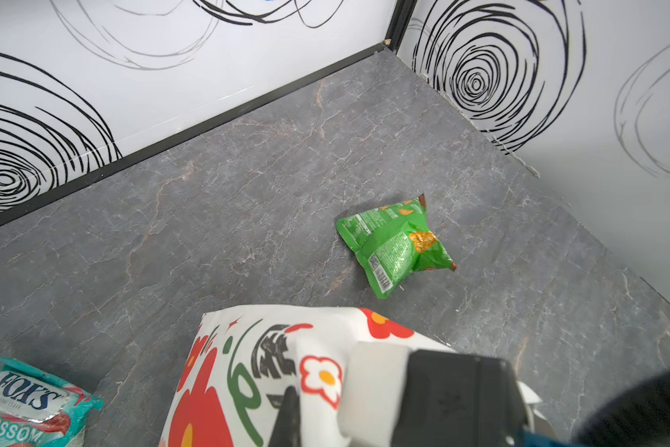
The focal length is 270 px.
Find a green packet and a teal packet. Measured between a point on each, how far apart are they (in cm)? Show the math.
Green packet: pixel (392, 241), depth ~ 34.4 cm
Teal packet: pixel (19, 437), depth ~ 23.5 cm
Offset in the image plane ~ 39.9 cm
Depth offset = 34.4 - 23.5 = 10.9 cm
Straight-line distance = sqrt(offset in the image plane**2 + depth offset**2) = sqrt(39.9**2 + 10.9**2) = 41.4 cm
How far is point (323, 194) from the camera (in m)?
0.43
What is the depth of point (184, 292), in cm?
35.4
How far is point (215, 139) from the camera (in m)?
0.45
